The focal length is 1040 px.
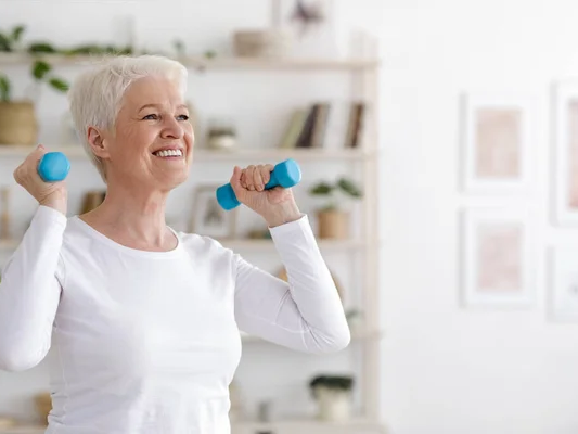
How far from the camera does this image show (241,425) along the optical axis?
14.9ft

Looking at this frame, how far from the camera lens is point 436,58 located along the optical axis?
15.9 feet

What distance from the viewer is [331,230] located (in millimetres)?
4640

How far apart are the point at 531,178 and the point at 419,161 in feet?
1.78

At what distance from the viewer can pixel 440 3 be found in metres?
4.85

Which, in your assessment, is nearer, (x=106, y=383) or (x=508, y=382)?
(x=106, y=383)

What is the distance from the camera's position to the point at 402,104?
483 cm

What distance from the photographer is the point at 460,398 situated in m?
4.86

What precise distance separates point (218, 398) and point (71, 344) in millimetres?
258

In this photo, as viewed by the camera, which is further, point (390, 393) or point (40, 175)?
point (390, 393)

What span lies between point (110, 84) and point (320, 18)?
3.08 meters

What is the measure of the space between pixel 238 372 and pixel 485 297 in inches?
47.0

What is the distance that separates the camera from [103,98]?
1796 millimetres

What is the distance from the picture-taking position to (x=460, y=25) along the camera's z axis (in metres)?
4.87

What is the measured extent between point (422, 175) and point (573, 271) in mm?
840

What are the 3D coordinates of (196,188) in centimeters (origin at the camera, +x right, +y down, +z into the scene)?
(-41, -13, 468)

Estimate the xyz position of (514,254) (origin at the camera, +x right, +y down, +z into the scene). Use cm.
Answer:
(105, 17, 488)

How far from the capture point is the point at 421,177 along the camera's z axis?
4.83m

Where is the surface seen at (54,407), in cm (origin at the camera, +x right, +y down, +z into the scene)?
(-38, 31, 169)

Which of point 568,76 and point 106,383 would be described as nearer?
point 106,383

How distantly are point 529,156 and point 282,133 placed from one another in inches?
45.7
